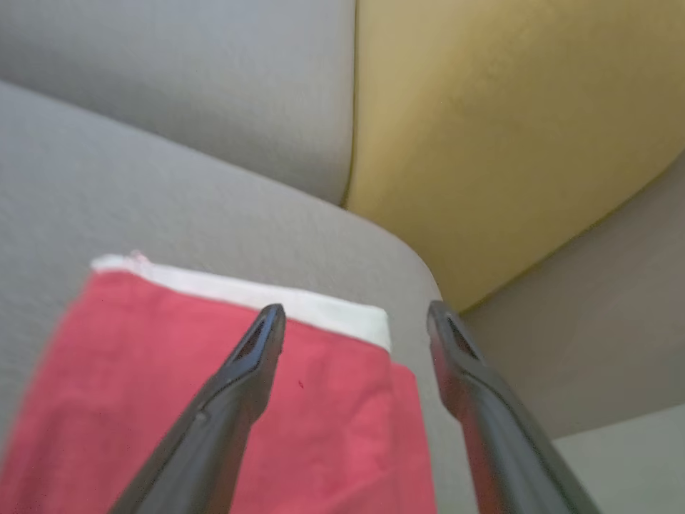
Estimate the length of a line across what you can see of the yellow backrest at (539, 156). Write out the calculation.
Actual size ≈ 40.0 cm
Opposite edges: (353, 156), (678, 156)
Size in pixels = 678 − 353 = 325 px
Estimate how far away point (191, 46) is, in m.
0.399
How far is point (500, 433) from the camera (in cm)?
6.7
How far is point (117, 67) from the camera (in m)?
0.368
